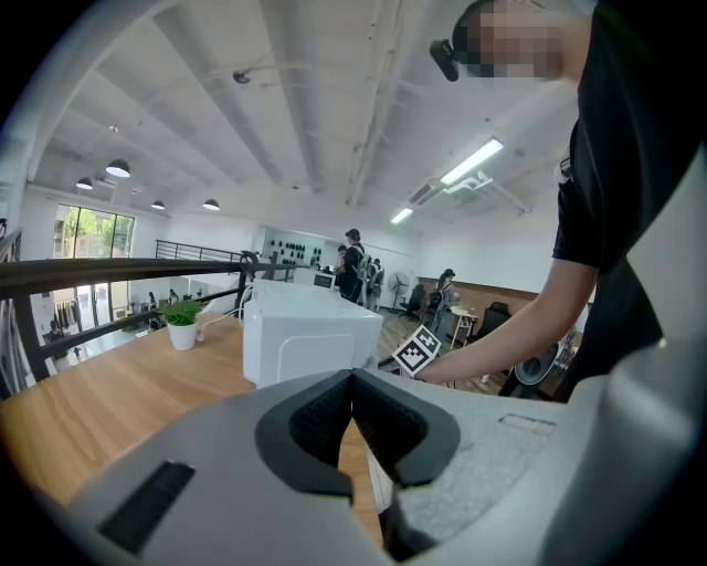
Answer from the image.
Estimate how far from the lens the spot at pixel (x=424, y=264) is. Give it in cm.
510.4 centimeters.
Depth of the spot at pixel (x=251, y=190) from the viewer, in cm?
466.9 centimeters.
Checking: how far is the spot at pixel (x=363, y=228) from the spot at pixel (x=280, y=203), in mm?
2840 millimeters.
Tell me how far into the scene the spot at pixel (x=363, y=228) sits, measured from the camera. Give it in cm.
521.7 centimeters.
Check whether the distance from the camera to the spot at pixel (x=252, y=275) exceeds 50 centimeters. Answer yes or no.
Yes.
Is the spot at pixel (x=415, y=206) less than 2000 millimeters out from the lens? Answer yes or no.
No.
